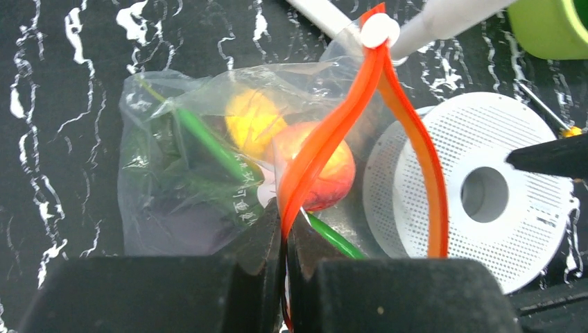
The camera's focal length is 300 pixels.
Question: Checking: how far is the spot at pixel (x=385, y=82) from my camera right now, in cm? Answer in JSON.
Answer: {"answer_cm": 14.1}

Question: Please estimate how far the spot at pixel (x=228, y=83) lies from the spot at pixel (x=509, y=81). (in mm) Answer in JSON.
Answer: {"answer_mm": 346}

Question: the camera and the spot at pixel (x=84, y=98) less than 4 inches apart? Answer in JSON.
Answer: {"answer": false}

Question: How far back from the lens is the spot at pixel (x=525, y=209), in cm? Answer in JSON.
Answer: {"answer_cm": 29.6}

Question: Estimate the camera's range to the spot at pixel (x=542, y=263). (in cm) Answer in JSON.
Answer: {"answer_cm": 29.8}

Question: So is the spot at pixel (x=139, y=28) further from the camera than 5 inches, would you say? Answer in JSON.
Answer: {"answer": true}

